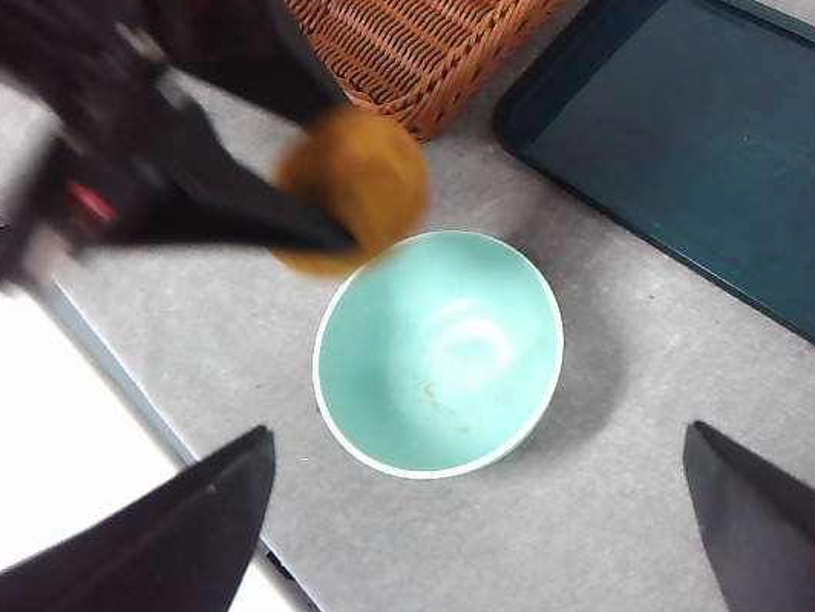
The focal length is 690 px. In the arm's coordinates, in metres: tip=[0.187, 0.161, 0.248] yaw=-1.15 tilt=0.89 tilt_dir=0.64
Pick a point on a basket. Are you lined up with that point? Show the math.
Basket: pixel (415, 16)
Going straight down, the gripper lands at: (603, 572)
Offset right in the picture ≈ -0.098 m
Offset up in the picture ≈ 0.347 m
Picture right, in the arm's axes = (cos(yaw), sin(yaw)) = (cos(-1.15), sin(-1.15)) = (0.408, -0.913)
Picture up, in the arm's axes = (-sin(yaw), cos(yaw)) = (0.913, 0.408)
Move = offset right × picture right + offset up × picture up = -0.098 × (0.408, -0.913) + 0.347 × (0.913, 0.408) = (0.277, 0.231) m
Goal = tip + move = (0.187, 0.161) + (0.277, 0.231) = (0.464, 0.392) m
Length of the move = √(0.277² + 0.231²) = 0.361 m
Lined up (within 0.02 m)? 0.361 ≥ 0.02, so no
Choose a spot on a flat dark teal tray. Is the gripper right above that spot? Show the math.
Flat dark teal tray: pixel (743, 143)
Going straight down, the gripper lands at: (603, 572)
Offset right in the picture ≈ 0.094 m
Offset up in the picture ≈ 0.218 m
Picture right, in the arm's axes = (cos(yaw), sin(yaw)) = (cos(-1.15), sin(-1.15)) = (0.408, -0.913)
Picture up, in the arm's axes = (-sin(yaw), cos(yaw)) = (0.913, 0.408)
Move = offset right × picture right + offset up × picture up = 0.094 × (0.408, -0.913) + 0.218 × (0.913, 0.408) = (0.237, 0.003) m
Goal = tip + move = (0.187, 0.161) + (0.237, 0.003) = (0.424, 0.164) m
Length of the move = √(0.237² + 0.003²) = 0.237 m
Lined up (within 0.02 m)? 0.237 ≥ 0.02, so no
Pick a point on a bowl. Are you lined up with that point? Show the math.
Bowl: pixel (438, 353)
Going straight down, the gripper lands at: (603, 572)
Offset right in the picture ≈ -0.080 m
Offset up in the picture ≈ 0.110 m
Picture right, in the arm's axes = (cos(yaw), sin(yaw)) = (cos(-1.15), sin(-1.15)) = (0.408, -0.913)
Picture up, in the arm's axes = (-sin(yaw), cos(yaw)) = (0.913, 0.408)
Move = offset right × picture right + offset up × picture up = -0.080 × (0.408, -0.913) + 0.110 × (0.913, 0.408) = (0.068, 0.118) m
Goal = tip + move = (0.187, 0.161) + (0.068, 0.118) = (0.255, 0.279) m
Length of the move = √(0.068² + 0.118²) = 0.136 m
Lined up (within 0.02 m)? 0.136 ≥ 0.02, so no
